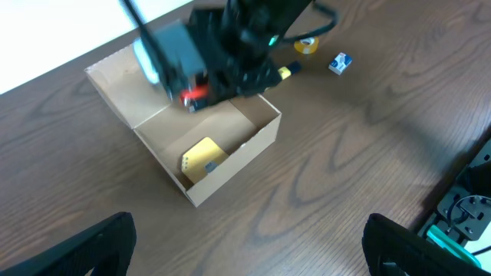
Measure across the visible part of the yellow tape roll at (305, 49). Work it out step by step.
True size ~ 5.3 cm
Edge pixels: (295, 49), (318, 44)
Size in the image = sqrt((318 - 295)**2 + (49 - 44)**2) = 24 px
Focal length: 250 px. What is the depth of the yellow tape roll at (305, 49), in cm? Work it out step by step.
Depth = focal length * true size / size in the image = 250 * 5.3 / 24 = 55.2 cm
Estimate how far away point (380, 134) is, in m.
0.497
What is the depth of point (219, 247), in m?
0.398
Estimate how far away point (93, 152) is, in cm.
47.0
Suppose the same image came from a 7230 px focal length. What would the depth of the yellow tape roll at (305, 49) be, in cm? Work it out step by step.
Depth = focal length * true size / size in the image = 7230 * 5.3 / 24 = 1596.6 cm
